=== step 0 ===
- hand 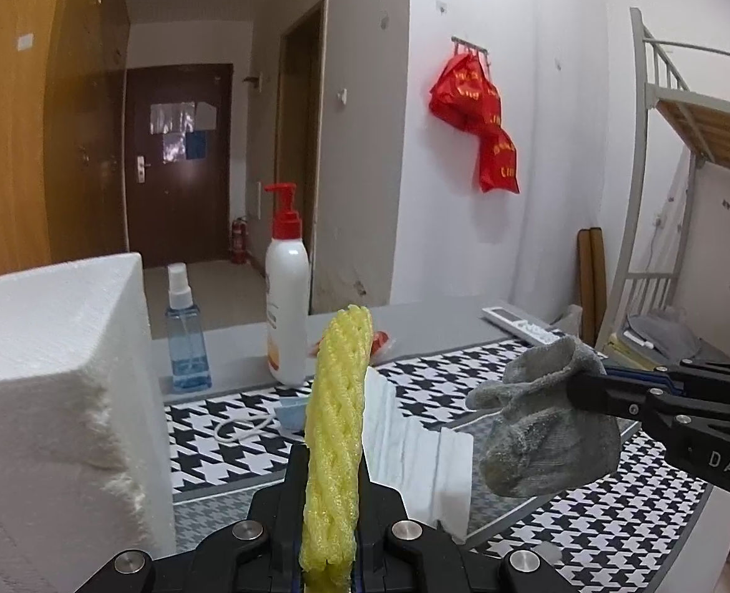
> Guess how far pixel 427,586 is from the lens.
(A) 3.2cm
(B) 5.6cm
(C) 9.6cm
(B) 5.6cm
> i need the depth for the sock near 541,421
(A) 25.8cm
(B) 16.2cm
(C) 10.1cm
(B) 16.2cm
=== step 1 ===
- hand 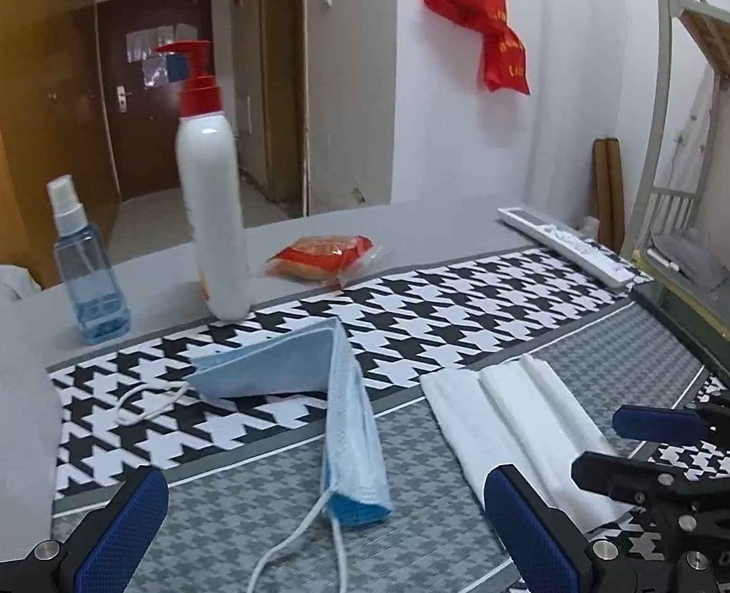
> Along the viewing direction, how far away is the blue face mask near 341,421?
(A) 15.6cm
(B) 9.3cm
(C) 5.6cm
(A) 15.6cm
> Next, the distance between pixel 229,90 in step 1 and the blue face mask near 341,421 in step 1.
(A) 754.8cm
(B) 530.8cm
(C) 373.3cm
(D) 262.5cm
(C) 373.3cm
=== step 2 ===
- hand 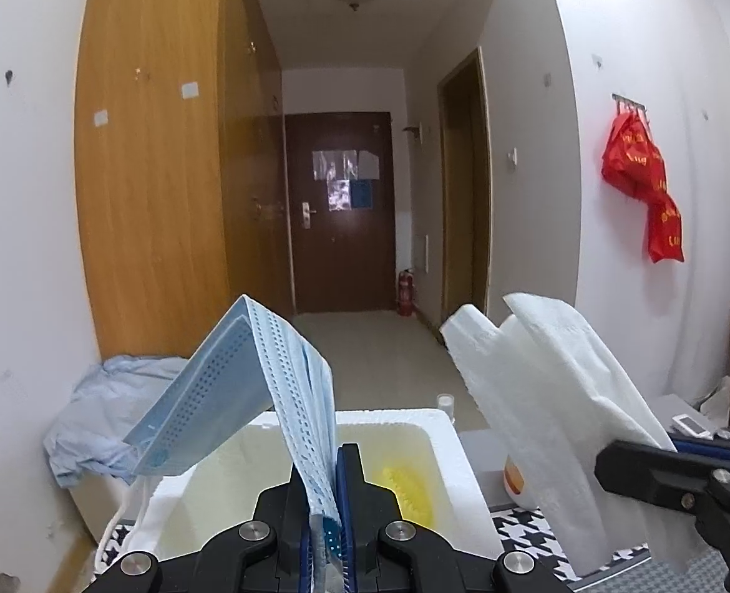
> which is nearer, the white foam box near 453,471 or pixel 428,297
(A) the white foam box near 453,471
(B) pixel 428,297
(A) the white foam box near 453,471
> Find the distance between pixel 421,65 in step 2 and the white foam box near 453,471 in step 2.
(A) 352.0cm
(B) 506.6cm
(A) 352.0cm
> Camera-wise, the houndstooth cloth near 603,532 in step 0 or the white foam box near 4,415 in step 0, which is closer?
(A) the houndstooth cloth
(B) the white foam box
(B) the white foam box
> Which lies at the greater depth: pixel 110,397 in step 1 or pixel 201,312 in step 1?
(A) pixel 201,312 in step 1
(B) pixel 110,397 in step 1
(A) pixel 201,312 in step 1
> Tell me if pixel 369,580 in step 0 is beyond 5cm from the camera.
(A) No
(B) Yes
(B) Yes
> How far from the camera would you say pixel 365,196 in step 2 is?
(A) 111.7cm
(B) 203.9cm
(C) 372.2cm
(C) 372.2cm
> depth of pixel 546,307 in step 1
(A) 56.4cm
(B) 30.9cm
(B) 30.9cm
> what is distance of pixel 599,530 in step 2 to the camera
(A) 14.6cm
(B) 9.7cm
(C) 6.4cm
(B) 9.7cm
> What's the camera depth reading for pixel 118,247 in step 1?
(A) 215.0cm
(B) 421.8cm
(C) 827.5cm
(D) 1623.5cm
(A) 215.0cm
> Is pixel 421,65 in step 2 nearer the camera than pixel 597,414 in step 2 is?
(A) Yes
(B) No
(B) No
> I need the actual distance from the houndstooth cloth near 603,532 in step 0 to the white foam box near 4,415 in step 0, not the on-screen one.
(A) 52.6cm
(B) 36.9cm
(B) 36.9cm
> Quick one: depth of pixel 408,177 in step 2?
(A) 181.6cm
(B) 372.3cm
(B) 372.3cm
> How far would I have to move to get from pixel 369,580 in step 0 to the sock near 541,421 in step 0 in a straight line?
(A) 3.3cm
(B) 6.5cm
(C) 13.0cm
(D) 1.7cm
(C) 13.0cm
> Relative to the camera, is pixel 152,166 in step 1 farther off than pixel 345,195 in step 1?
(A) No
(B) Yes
(B) Yes
